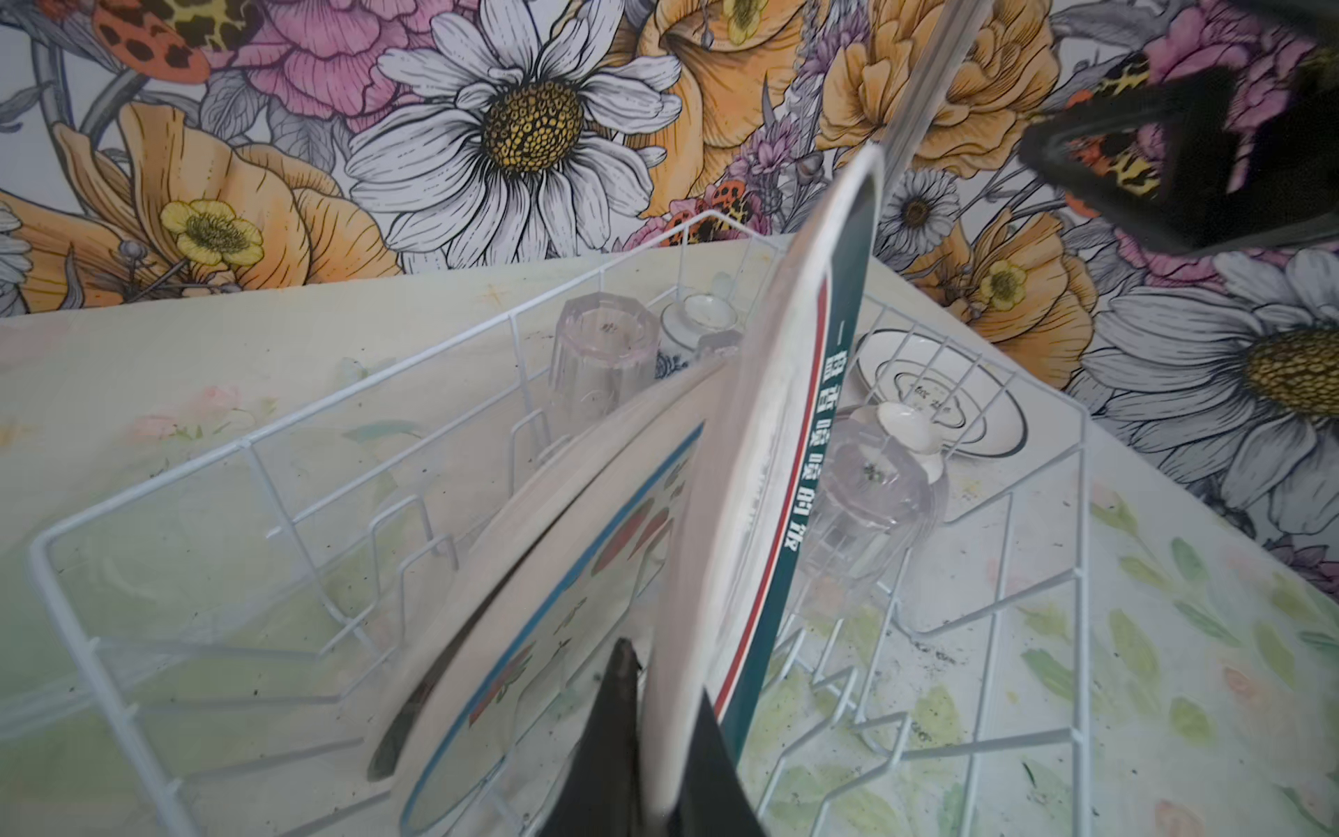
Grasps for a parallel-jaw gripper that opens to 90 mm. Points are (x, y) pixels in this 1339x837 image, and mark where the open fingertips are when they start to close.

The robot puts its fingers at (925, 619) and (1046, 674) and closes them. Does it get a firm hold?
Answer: No

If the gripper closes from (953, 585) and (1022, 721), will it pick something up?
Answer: Yes

